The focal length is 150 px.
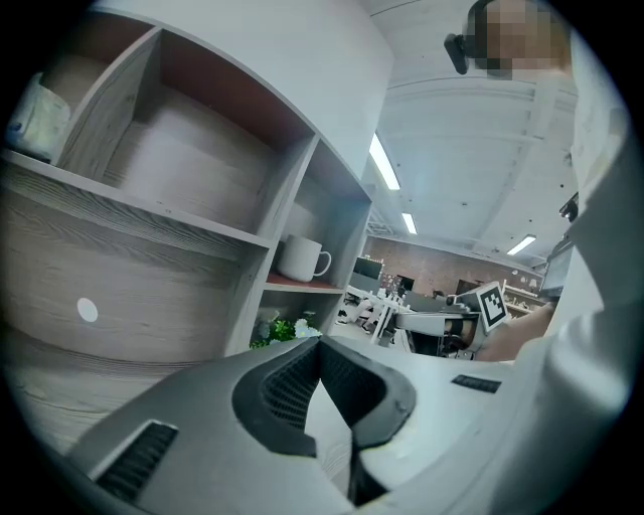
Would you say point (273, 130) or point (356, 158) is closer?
point (273, 130)

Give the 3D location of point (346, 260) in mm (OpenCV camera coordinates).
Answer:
(67, 7, 440)

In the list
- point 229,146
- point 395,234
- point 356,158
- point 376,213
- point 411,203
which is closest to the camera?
point 229,146

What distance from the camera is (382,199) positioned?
327.9 centimetres

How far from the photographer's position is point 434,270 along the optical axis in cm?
380.0

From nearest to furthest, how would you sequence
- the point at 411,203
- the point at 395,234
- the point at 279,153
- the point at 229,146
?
the point at 229,146 < the point at 279,153 < the point at 411,203 < the point at 395,234

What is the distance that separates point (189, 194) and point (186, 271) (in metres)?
0.15

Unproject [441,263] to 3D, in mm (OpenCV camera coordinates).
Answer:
(3368, 159, 3715)

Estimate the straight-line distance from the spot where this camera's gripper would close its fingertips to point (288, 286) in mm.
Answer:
174

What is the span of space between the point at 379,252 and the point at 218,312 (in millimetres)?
5225

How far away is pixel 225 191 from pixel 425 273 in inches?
192.27

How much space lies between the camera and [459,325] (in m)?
0.17

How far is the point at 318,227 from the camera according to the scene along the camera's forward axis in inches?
18.69

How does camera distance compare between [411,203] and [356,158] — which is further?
[411,203]

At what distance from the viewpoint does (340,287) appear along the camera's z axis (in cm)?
43.2

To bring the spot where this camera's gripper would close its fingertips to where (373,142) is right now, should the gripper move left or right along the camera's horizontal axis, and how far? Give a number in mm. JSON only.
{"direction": "right", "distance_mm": 564}

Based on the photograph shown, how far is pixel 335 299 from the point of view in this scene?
431mm

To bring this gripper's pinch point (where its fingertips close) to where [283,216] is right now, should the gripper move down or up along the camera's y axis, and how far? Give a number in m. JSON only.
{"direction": "up", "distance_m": 0.118}

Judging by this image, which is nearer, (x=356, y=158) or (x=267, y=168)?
(x=267, y=168)

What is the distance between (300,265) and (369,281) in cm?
246.3

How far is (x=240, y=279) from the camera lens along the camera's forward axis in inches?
10.63

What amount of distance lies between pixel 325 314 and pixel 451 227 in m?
4.06

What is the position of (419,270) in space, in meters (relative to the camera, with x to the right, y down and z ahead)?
(2.838, 0.375, 4.075)

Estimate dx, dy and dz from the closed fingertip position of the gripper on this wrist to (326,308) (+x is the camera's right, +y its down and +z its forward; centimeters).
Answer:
(0.1, 10.0, 33.3)

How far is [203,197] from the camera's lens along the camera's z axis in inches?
9.15

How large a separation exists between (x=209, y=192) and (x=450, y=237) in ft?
15.96

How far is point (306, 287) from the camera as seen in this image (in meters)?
0.31
